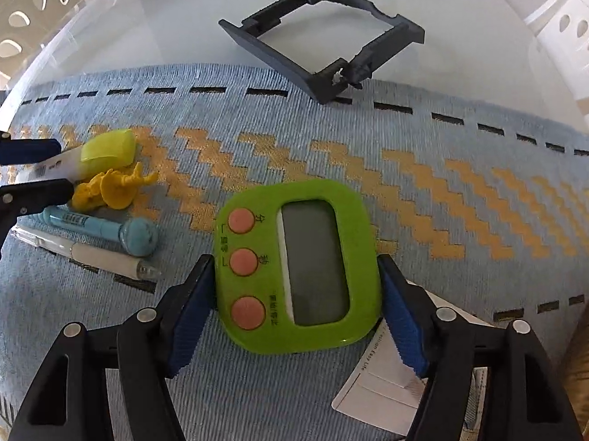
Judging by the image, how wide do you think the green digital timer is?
Probably around 6.2 cm.
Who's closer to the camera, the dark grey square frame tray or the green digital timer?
The nearer one is the green digital timer.
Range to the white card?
9.5 cm, roughly.
